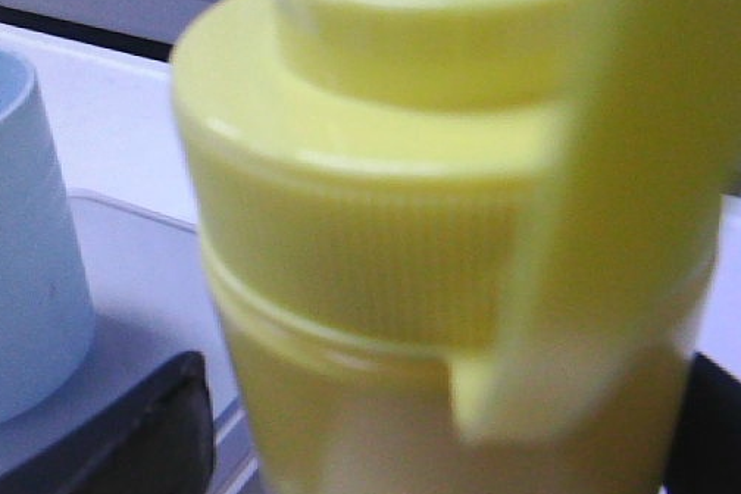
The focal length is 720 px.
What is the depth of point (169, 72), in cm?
47.0
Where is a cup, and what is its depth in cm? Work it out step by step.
Position in the image: (30, 310)
Edge pixels: (30, 65), (30, 406)
Size in the image = 406 - 65 = 341 px
Physical size ≈ 9.1 cm
Depth = focal length · physical size / size in the image = 720 · 9.1 / 341 = 19.2 cm
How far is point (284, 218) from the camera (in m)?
0.061
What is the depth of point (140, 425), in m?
0.088
